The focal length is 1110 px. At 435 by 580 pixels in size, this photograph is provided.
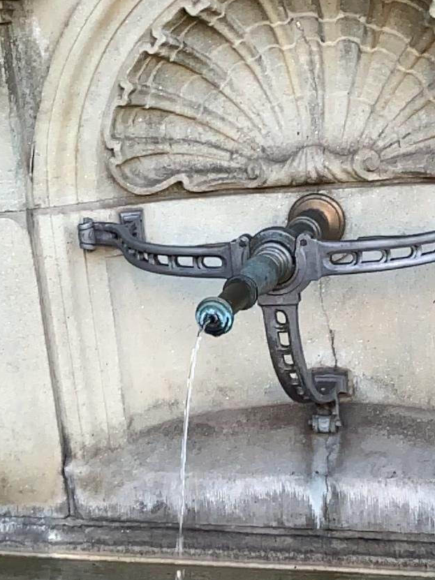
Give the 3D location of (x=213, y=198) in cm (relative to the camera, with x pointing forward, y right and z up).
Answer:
(186, -1, 15)

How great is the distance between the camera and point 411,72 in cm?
171

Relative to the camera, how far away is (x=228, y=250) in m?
1.68

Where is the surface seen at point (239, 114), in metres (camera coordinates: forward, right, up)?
(1.83, 0.04, 0.29)

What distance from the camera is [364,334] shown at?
6.09 feet

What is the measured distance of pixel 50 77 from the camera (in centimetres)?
178

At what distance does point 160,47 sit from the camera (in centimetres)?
177

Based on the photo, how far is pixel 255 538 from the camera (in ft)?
6.09

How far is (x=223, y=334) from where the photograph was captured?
6.32 ft

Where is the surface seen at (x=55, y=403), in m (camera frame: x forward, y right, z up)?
(1.92, -0.28, -0.20)

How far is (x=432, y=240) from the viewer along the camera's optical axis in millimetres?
1563

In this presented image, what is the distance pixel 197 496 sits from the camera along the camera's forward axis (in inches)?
73.6
